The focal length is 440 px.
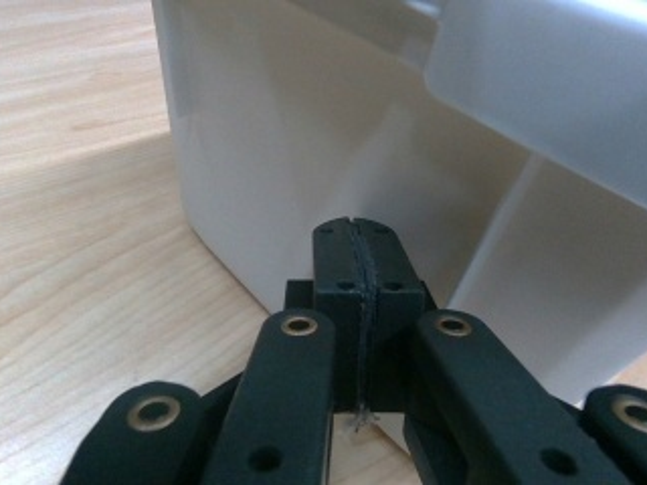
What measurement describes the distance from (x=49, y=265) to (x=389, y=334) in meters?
0.159

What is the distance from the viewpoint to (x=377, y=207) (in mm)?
99

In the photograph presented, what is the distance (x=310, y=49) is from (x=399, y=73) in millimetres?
22

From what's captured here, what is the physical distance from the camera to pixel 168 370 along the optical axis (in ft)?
0.499

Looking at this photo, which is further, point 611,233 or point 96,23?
point 96,23

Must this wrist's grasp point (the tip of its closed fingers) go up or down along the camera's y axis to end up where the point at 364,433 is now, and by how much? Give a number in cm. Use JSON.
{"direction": "down", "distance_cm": 5.6}

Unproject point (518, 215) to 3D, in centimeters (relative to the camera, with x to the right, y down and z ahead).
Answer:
(3.3, -0.5, 7.6)

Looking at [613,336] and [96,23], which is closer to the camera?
[613,336]

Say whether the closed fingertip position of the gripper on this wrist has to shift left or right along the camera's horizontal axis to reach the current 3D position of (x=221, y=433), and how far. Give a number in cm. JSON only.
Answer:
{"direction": "left", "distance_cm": 1.8}

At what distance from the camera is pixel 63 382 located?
0.472 ft

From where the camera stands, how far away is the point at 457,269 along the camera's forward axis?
0.090 m

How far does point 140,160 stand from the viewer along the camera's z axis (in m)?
0.234

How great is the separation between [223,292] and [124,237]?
0.179ft

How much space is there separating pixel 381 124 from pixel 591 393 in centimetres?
5.8

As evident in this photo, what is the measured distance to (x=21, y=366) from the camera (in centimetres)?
14.5

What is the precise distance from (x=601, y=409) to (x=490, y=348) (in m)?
0.016

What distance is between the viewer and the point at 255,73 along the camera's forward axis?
0.357 feet

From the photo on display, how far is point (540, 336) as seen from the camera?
0.083 metres

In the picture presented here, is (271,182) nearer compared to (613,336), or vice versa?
(613,336)

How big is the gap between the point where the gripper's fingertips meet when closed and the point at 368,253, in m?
0.025

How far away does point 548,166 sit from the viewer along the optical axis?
0.224ft

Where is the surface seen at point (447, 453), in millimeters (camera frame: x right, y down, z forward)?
(19, 33, 68)

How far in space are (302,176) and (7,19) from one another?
36.9cm

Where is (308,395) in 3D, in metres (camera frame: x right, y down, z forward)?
(-0.002, 0.020, 0.057)

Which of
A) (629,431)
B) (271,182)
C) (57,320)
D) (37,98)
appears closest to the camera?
(629,431)

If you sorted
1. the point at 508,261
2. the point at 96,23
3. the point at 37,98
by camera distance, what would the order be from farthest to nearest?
the point at 96,23, the point at 37,98, the point at 508,261

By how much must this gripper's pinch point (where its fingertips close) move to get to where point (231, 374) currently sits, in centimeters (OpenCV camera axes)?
(-3.9, 3.9, 4.1)
